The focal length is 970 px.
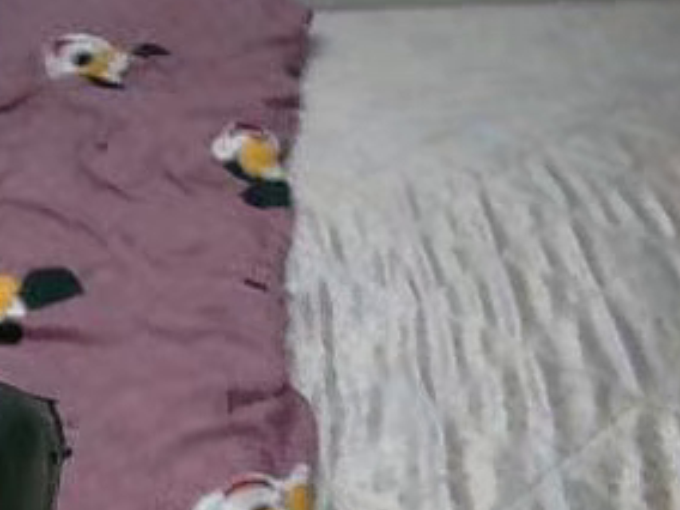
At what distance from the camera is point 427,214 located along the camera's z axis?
0.870 m

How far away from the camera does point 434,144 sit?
38.87 inches

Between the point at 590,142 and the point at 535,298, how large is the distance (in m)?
0.284

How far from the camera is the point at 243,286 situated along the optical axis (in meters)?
0.752

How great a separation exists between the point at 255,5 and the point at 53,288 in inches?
21.40

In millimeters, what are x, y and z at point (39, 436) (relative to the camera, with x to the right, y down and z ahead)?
(-29, 18, 93)

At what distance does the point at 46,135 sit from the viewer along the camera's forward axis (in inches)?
38.15

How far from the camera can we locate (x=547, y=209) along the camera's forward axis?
2.852 feet

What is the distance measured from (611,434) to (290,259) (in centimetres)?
31.0

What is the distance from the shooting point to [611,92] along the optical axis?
1085 mm

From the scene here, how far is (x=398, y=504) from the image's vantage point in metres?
0.574

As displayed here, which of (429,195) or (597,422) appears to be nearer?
(597,422)

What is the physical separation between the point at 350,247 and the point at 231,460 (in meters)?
0.286

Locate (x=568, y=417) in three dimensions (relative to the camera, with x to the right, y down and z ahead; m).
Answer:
(0.148, 0.107, 0.633)

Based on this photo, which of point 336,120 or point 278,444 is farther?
point 336,120

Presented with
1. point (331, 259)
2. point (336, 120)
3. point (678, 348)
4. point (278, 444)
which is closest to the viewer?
point (278, 444)

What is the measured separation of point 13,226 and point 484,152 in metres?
0.448

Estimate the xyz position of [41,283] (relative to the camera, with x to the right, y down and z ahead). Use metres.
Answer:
(-0.234, 0.023, 0.762)

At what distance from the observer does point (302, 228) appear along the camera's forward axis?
85.9cm

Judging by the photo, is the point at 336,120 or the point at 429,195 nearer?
the point at 429,195

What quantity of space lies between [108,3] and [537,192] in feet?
1.898

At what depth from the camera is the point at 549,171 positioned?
93.2 centimetres

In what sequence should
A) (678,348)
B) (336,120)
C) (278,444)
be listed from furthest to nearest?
(336,120), (678,348), (278,444)
